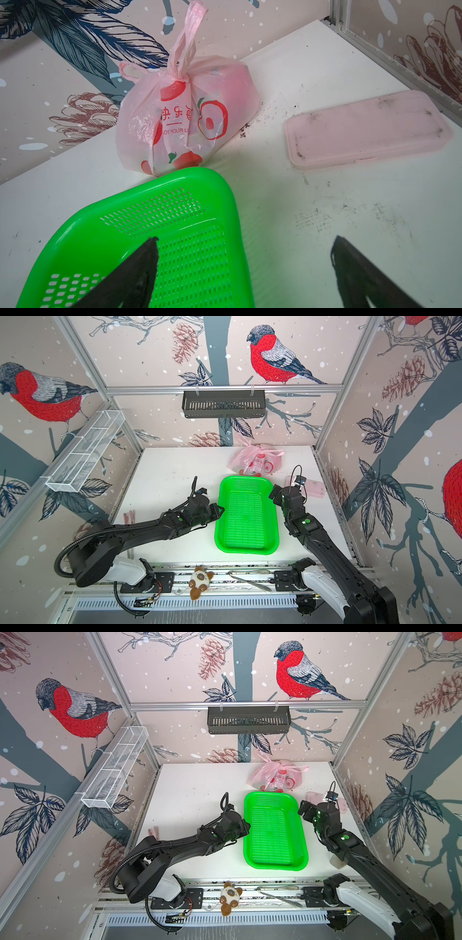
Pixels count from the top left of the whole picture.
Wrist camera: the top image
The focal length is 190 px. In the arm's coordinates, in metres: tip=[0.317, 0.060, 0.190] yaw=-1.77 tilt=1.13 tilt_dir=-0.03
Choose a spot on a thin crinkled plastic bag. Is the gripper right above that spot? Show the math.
Thin crinkled plastic bag: at (183, 116)
Spot straight below the gripper: (295, 269)
Offset right in the image ≈ -0.126 m
Offset up in the image ≈ 0.187 m
Image right, in the arm's axes = (cos(yaw), sin(yaw)) = (cos(-1.77), sin(-1.77)) = (-0.198, -0.980)
Image up, in the arm's axes = (-sin(yaw), cos(yaw)) = (0.980, -0.198)
Move = offset right · image right + offset up · image up = -0.126 · (-0.198, -0.980) + 0.187 · (0.980, -0.198) = (0.208, 0.086) m
Target = tip + move = (0.317, 0.060) + (0.208, 0.086) = (0.525, 0.146) m
Length of the move = √(0.208² + 0.086²) = 0.225 m
Lined up (within 0.02 m)? 0.225 ≥ 0.02, so no
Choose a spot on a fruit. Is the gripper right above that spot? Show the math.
Fruit: at (234, 84)
Spot straight below the gripper: (295, 269)
Offset right in the image ≈ -0.049 m
Offset up in the image ≈ 0.248 m
Image right, in the arm's axes = (cos(yaw), sin(yaw)) = (cos(-1.77), sin(-1.77)) = (-0.198, -0.980)
Image up, in the arm's axes = (-sin(yaw), cos(yaw)) = (0.980, -0.198)
Move = offset right · image right + offset up · image up = -0.049 · (-0.198, -0.980) + 0.248 · (0.980, -0.198) = (0.253, -0.001) m
Target = tip + move = (0.317, 0.060) + (0.253, -0.001) = (0.570, 0.059) m
Length of the move = √(0.253² + (-0.001)²) = 0.253 m
Lined up (within 0.02 m)? 0.253 ≥ 0.02, so no
